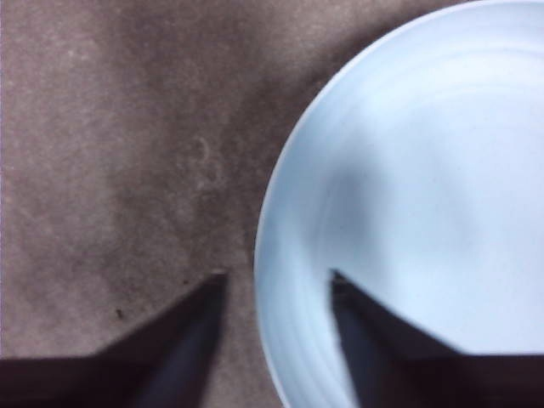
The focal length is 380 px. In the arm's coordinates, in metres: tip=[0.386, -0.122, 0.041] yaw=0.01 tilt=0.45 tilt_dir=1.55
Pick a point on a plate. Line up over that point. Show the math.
Plate: at (406, 184)
Going straight down, the gripper lands at: (277, 278)
Error right in the image ≈ 0.054 m
Error up in the image ≈ 0.037 m
Image right, in the arm's axes = (cos(yaw), sin(yaw)) = (cos(0.01), sin(0.01)) = (1.000, 0.010)
Image up, in the arm's axes = (-sin(yaw), cos(yaw)) = (-0.010, 1.000)
Move = error right * image right + error up * image up = 0.054 * (1.000, 0.010) + 0.037 * (-0.010, 1.000) = (0.054, 0.038) m
Target = tip + move = (0.386, -0.122) + (0.054, 0.038) = (0.440, -0.084) m
Distance to move = sqrt(0.054^2 + 0.038^2) = 0.066 m
Lined up before the move (within 0.02 m)? 0.066 >= 0.02, so no
